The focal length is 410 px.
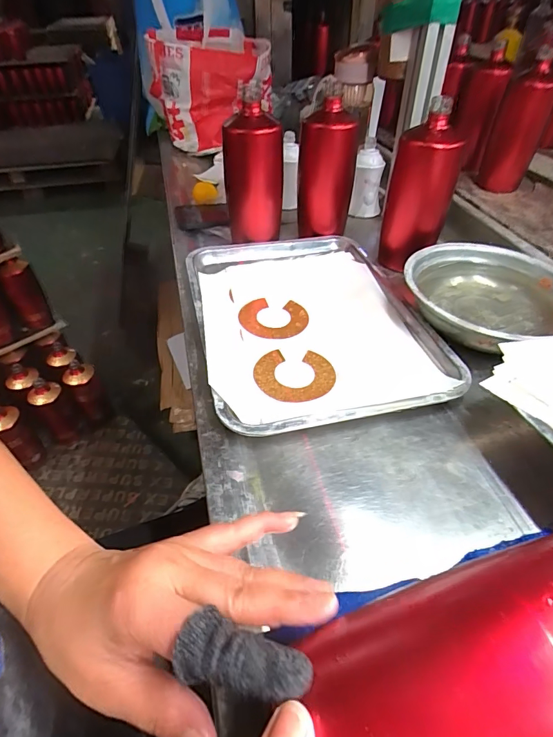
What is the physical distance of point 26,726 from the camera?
0.661 feet

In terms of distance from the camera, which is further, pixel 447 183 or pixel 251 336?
pixel 447 183

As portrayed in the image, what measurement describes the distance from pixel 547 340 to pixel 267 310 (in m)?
0.297

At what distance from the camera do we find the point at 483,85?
2.517 ft

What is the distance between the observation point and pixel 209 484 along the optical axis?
1.082 ft

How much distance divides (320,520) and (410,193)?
17.80 inches

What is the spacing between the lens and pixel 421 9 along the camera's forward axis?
554 mm

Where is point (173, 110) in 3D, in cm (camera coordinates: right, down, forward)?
(-23.7, -59.5, 94.5)

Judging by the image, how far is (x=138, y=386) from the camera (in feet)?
4.407

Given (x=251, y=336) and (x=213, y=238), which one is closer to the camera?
(x=251, y=336)

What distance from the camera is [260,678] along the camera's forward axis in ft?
0.528

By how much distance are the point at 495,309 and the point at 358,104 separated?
469 millimetres

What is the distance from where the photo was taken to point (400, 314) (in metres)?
0.500

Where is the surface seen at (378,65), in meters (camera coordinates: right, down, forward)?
(0.162, -0.480, 0.648)

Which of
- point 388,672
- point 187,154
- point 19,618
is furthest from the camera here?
point 187,154

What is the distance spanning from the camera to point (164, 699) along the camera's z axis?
0.183 metres

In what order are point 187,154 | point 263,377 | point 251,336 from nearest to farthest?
1. point 263,377
2. point 251,336
3. point 187,154

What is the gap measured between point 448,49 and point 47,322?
106.1cm

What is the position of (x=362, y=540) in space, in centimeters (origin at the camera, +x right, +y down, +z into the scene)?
(6.5, 12.9, 30.7)

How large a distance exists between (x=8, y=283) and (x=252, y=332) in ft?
2.758

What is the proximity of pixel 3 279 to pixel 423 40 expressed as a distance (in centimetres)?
99.6

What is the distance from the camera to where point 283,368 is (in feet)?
1.421

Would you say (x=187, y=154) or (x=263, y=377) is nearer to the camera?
(x=263, y=377)
